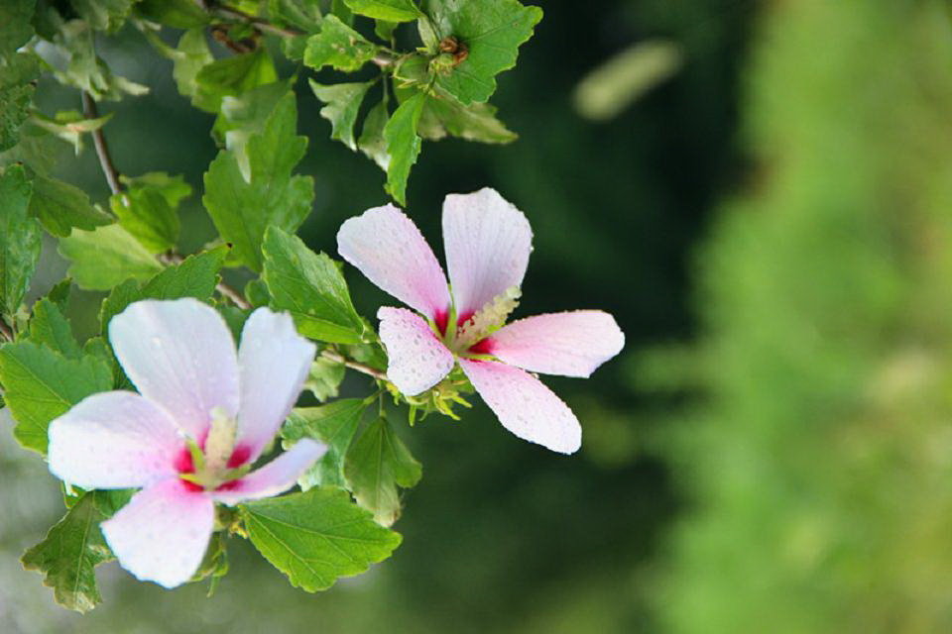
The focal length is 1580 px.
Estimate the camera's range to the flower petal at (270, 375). The camera is 0.403 meters from the flower petal at (270, 375).
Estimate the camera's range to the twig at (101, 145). The camera is 0.604 meters from the twig at (101, 145).
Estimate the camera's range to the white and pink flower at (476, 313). The camera is 0.483 meters from the white and pink flower at (476, 313).
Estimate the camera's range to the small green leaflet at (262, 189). The camera is 0.527 meters from the small green leaflet at (262, 189).
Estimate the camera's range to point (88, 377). The camera is 0.430 meters from point (88, 377).
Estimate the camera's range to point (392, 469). The camera is 0.502 meters from point (392, 469).
